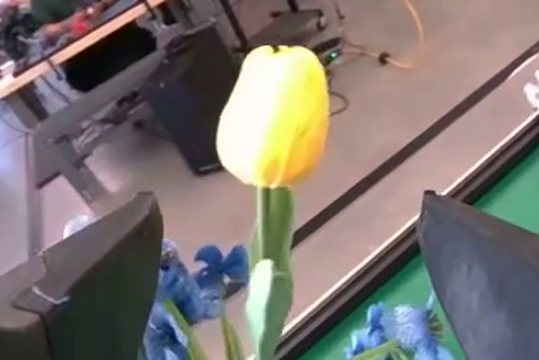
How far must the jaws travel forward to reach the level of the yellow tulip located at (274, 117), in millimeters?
35
